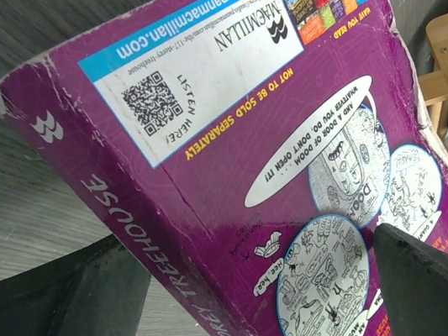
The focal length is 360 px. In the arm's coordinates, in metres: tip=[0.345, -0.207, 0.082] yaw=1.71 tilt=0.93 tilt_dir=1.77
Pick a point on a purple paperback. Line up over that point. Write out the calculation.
Purple paperback: at (223, 116)
Spot straight below the gripper: (262, 227)
Gap right in the picture ≈ -0.011 m
Gap up in the picture ≈ 0.062 m
Picture right, in the arm's axes = (cos(yaw), sin(yaw)) = (cos(1.71), sin(1.71)) = (-0.139, 0.990)
Picture up, in the arm's axes = (-sin(yaw), cos(yaw)) = (-0.990, -0.139)
Move = gap right × picture right + gap up × picture up = -0.011 × (-0.139, 0.990) + 0.062 × (-0.990, -0.139) = (-0.060, -0.020) m
Goal = tip + move = (0.345, -0.207) + (-0.060, -0.020) = (0.285, -0.227) m
Distance to move = √((-0.060)² + (-0.020)²) = 0.063 m
Lined up to begin with (within 0.02 m)? 0.063 ≥ 0.02, so no
